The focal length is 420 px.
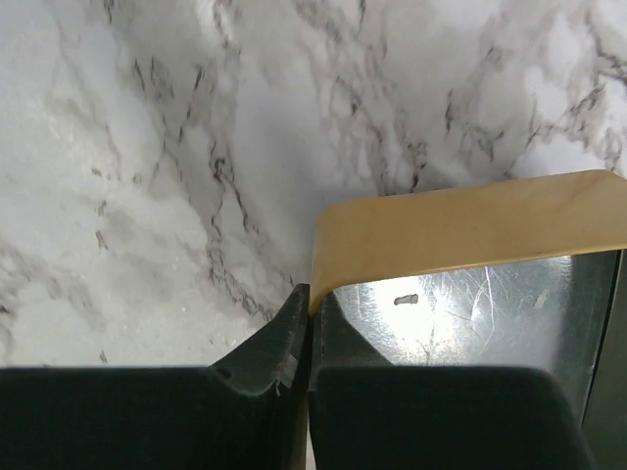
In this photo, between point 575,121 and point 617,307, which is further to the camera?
point 575,121

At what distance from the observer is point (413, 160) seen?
175 millimetres

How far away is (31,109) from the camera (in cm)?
14.8

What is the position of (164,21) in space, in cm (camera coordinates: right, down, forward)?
(-5.0, -7.2, 14.5)

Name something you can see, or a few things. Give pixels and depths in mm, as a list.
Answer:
- gold tin (465, 211): 133 mm

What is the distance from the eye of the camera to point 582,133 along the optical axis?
0.601 ft

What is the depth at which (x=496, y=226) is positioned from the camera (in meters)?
0.121

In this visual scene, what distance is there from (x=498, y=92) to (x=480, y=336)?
107mm

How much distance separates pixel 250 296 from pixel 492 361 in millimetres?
117

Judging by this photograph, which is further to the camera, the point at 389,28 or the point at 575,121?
the point at 575,121

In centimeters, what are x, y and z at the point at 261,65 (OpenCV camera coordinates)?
(-1.9, -6.1, 15.5)

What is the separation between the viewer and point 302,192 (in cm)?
17.3

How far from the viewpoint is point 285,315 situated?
0.110m

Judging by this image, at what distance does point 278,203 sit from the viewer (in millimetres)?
173

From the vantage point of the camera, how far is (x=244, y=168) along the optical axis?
0.166 metres

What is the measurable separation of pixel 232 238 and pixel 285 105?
0.186 feet

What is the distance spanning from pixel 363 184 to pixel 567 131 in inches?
3.76

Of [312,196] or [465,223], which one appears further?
[312,196]
